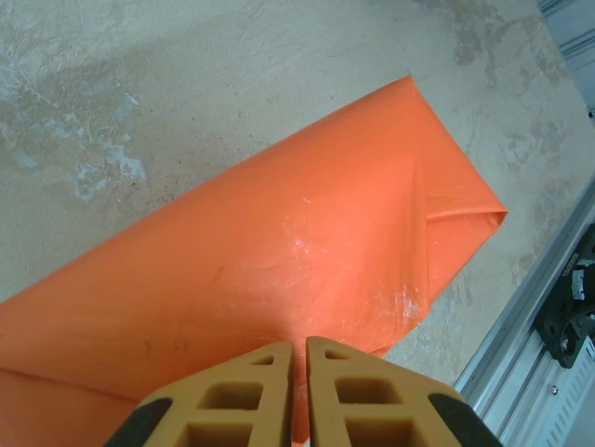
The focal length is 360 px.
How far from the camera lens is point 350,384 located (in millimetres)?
71

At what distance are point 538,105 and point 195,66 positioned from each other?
44.0 centimetres

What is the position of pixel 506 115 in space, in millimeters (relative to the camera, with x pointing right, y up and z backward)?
(251, 124, -424)

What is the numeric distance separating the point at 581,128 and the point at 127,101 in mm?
587

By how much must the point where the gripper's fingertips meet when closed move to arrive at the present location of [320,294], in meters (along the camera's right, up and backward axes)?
(0.006, 0.014, -0.005)

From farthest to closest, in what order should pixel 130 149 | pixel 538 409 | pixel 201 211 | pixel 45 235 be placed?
pixel 538 409, pixel 130 149, pixel 45 235, pixel 201 211

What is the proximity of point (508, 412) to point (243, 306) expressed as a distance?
39.0 centimetres

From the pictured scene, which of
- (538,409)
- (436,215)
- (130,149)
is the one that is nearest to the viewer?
(436,215)

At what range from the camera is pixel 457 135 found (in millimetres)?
377

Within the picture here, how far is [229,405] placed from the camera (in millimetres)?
73

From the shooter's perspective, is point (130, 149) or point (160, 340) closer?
point (160, 340)

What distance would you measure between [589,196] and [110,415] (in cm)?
61.5

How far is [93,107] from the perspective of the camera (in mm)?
219

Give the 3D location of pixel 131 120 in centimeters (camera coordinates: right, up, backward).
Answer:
(-10.3, 6.4, -22.8)

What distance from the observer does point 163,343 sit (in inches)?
3.31

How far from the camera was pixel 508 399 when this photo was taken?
36.1cm

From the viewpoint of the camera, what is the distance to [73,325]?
0.259 feet

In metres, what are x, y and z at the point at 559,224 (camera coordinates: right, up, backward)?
(0.333, -0.005, -0.449)

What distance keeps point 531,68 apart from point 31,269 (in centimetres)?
57.2

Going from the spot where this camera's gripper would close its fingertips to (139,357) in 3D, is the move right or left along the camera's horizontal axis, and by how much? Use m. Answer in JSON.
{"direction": "left", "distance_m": 0.036}

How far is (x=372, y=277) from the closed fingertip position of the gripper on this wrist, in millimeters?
31

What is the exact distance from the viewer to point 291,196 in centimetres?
9.9

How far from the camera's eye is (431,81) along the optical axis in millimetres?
369

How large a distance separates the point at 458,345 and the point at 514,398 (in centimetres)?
9.7

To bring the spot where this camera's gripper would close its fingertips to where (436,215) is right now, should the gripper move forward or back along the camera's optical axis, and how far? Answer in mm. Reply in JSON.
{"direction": "forward", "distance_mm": 30}
